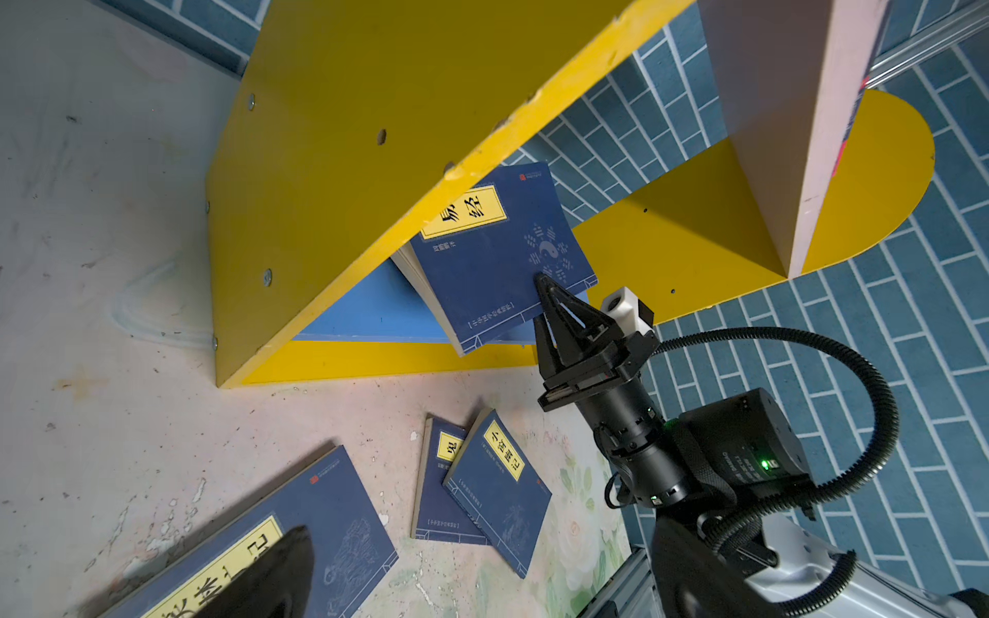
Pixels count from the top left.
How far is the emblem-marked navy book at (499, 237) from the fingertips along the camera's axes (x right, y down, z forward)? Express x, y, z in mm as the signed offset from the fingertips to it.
[17, -130, 200]
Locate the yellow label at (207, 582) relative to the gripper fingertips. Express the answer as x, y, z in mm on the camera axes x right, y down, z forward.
[-199, 116, 159]
